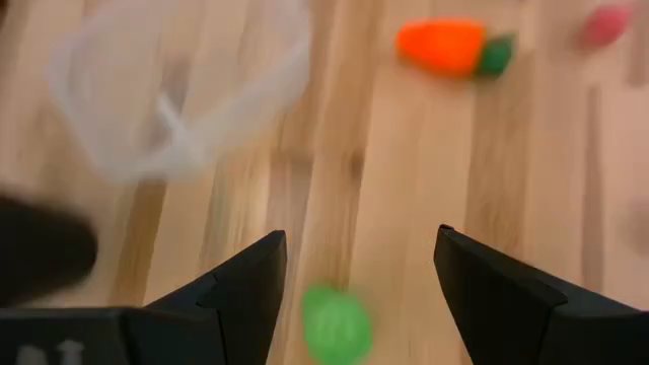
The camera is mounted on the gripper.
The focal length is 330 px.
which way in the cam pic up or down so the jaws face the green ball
down
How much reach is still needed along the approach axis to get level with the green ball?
9 cm
